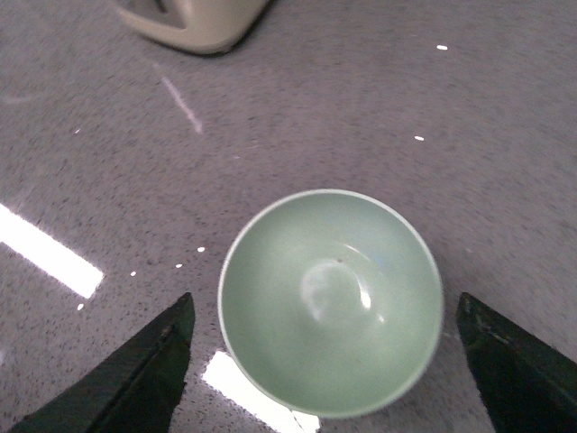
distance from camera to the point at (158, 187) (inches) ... 12.7
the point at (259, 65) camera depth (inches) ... 14.1
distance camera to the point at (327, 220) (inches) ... 9.2
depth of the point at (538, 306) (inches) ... 10.1
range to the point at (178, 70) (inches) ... 14.4
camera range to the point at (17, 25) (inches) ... 16.1
